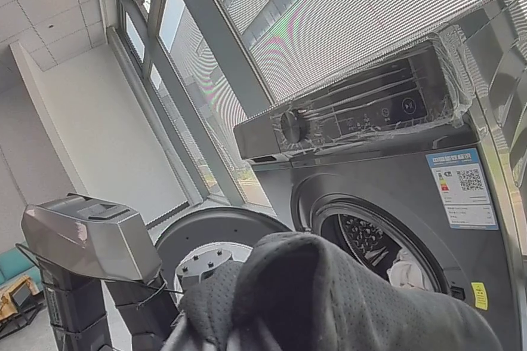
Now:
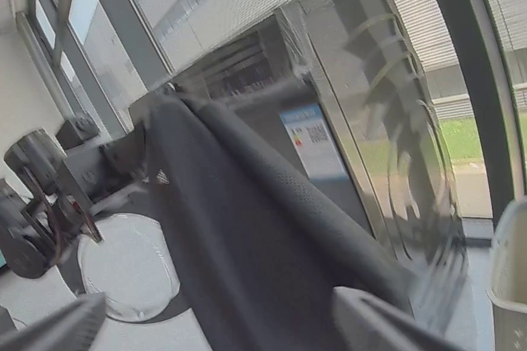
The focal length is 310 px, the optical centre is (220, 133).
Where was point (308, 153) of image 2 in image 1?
[455, 200]
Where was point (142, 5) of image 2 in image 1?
[232, 18]
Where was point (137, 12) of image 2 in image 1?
[230, 25]
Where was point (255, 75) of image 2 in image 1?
[404, 112]
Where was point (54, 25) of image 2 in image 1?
[144, 38]
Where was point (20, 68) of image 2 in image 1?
[111, 80]
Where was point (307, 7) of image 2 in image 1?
[460, 33]
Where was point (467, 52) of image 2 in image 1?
out of view
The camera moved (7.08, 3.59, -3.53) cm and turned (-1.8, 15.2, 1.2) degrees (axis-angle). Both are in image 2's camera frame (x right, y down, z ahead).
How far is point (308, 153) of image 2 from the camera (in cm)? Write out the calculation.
Match in image 1: (455, 200)
Lens distortion: too large to triangulate
Depth ≈ 41.6 cm
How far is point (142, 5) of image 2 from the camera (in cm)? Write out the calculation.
Match in image 1: (232, 18)
Lens distortion: too large to triangulate
Depth ≈ 163.4 cm
